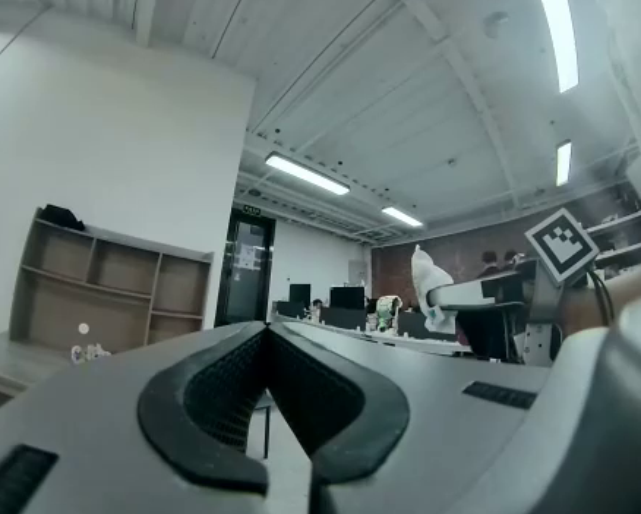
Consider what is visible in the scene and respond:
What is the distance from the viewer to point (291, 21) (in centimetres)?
101.1

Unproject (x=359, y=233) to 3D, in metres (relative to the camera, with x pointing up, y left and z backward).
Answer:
(0.571, -0.980, -5.617)

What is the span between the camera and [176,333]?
0.99m

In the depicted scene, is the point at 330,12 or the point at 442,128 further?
the point at 442,128

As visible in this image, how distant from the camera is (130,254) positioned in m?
0.85

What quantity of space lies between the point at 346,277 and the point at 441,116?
429.2 centimetres

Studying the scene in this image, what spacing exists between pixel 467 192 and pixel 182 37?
471.2cm

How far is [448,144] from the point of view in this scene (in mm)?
2465

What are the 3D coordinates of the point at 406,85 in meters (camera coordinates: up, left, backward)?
(1.492, -0.873, -1.643)

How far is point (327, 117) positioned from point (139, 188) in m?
1.95

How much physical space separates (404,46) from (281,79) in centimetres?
108.3

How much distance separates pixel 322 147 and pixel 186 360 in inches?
112.93

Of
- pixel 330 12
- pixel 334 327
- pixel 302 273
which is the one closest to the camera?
pixel 330 12

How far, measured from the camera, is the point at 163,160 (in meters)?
0.95

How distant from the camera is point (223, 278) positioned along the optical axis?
3883mm

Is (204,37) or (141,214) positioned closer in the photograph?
(141,214)

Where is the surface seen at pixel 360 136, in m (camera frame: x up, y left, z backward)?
(1.376, -0.527, -2.374)

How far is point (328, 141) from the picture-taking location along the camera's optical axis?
2.45m

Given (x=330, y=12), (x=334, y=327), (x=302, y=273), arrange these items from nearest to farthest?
(x=330, y=12)
(x=334, y=327)
(x=302, y=273)

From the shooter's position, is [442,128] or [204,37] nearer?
[204,37]

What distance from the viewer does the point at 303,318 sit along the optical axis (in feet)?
11.78

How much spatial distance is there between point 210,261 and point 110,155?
0.82 meters

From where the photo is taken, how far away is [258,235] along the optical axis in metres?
4.46
